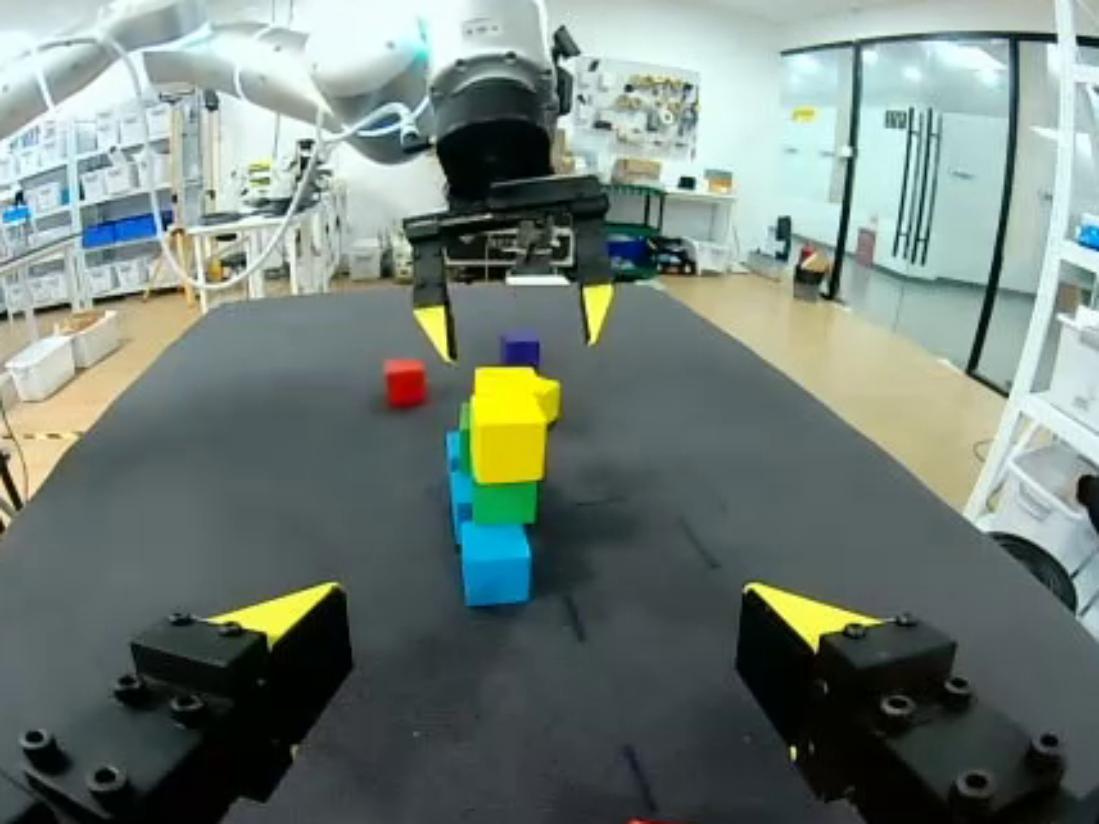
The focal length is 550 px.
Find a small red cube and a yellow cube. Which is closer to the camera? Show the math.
Small red cube: at (406, 376), depth ~ 42.1 cm
Yellow cube: at (509, 427), depth ~ 22.6 cm
Compare the depths: 22.6 < 42.1
Answer: yellow cube
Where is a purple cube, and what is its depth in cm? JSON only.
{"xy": [522, 350], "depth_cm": 49.8}
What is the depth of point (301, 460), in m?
0.343
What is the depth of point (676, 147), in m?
4.310
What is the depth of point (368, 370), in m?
0.486
